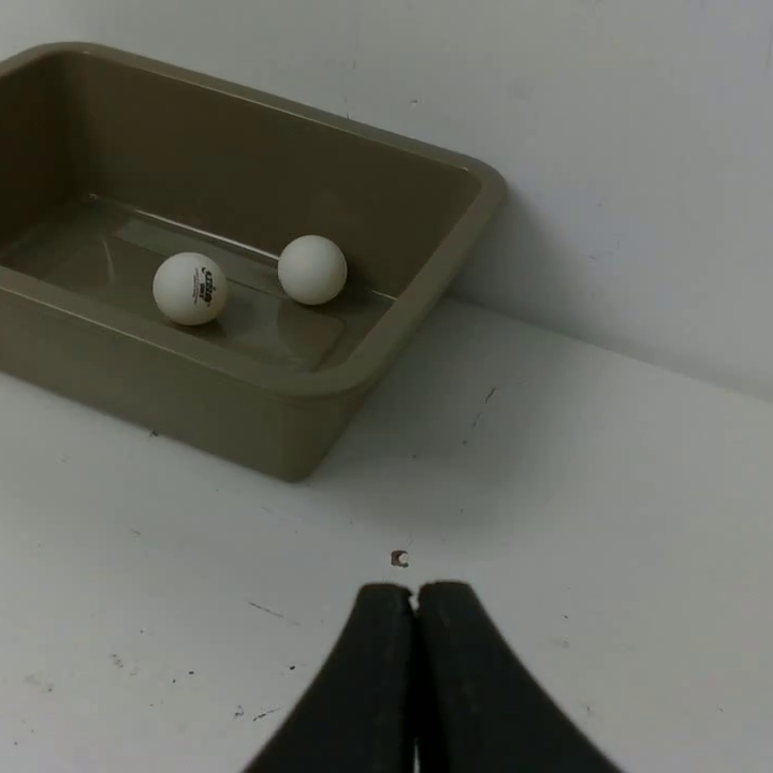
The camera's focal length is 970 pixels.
the white table tennis ball at (314, 270) width: 3.9 centimeters
